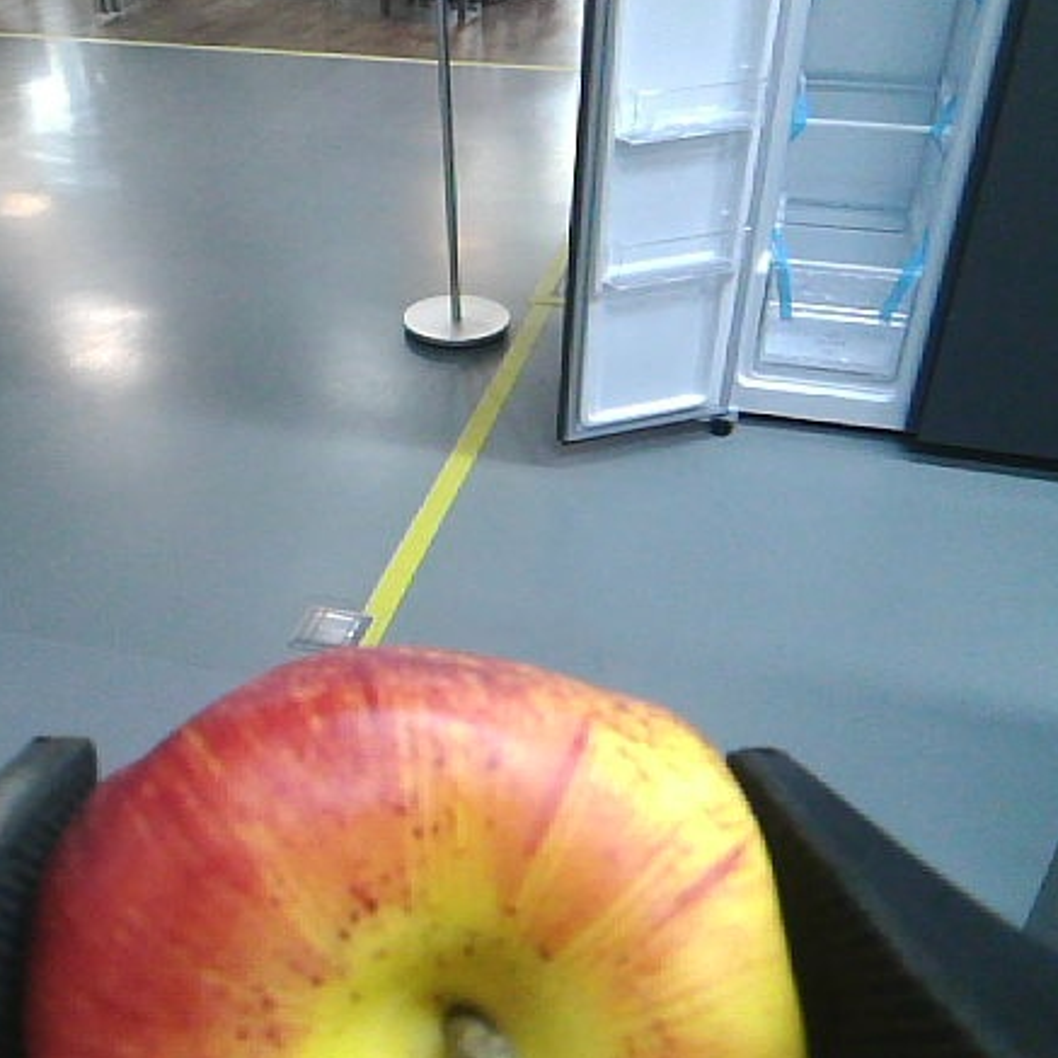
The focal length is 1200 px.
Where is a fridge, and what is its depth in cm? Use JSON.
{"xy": [783, 134], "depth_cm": 222.6}
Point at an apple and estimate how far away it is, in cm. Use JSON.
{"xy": [422, 897], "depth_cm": 10.0}
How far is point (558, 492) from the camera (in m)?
2.384
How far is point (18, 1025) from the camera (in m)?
0.097
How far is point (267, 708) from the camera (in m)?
0.103
